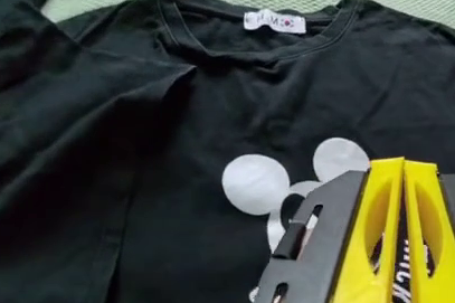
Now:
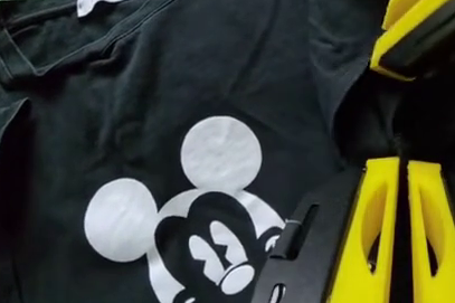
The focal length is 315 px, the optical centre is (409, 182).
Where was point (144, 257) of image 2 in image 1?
[267, 216]
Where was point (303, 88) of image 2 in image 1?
[407, 140]
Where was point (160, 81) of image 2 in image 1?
[308, 100]
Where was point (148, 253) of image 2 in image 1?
[271, 213]
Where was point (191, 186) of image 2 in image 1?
[316, 179]
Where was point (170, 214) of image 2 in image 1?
[296, 192]
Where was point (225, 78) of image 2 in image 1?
[354, 115]
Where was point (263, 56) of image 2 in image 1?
[383, 109]
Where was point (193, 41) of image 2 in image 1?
[336, 83]
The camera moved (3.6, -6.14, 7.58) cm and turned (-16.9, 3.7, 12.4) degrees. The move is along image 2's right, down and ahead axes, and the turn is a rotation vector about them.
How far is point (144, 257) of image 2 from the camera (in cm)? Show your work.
Same point in image 1: (267, 216)
Lens distortion: too large to triangulate
Estimated depth ≈ 14.7 cm
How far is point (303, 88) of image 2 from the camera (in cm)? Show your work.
Same point in image 1: (407, 140)
Lens distortion: too large to triangulate
Estimated depth ≈ 21.7 cm
